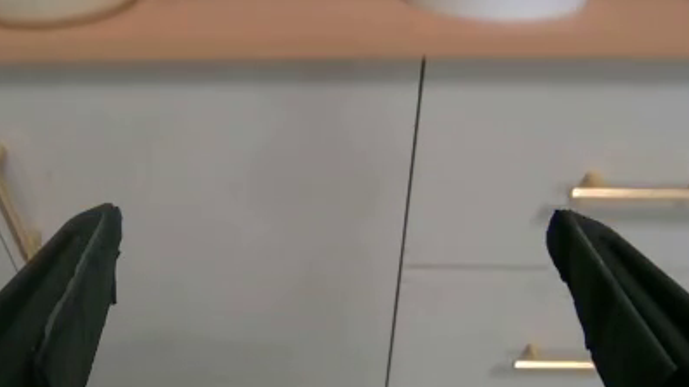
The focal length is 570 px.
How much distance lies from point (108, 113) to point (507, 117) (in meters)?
0.320

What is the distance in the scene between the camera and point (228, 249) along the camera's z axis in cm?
54.7

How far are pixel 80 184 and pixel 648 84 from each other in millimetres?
474

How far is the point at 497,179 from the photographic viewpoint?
507mm

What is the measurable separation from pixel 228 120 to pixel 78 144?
0.133 metres

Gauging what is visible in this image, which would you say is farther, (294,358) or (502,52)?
(294,358)

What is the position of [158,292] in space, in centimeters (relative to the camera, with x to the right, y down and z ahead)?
(-19.7, 10.5, 58.6)

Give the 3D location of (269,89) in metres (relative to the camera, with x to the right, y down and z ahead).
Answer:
(-0.058, -0.080, 0.446)

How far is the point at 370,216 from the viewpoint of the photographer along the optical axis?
52.6cm

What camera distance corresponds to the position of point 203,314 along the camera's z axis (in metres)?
0.607

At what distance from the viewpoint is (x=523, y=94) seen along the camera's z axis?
1.505ft

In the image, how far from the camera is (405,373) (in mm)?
669

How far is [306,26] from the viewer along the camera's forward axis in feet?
1.357

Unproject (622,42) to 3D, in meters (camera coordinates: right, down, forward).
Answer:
(0.192, -0.104, 0.424)

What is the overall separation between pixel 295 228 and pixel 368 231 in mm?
68

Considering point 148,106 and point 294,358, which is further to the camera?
point 294,358

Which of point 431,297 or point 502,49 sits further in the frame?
point 431,297

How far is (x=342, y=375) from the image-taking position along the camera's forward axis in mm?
672

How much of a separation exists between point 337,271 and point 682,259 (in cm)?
33.3

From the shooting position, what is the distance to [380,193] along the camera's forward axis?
511 millimetres

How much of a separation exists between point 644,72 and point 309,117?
253 mm
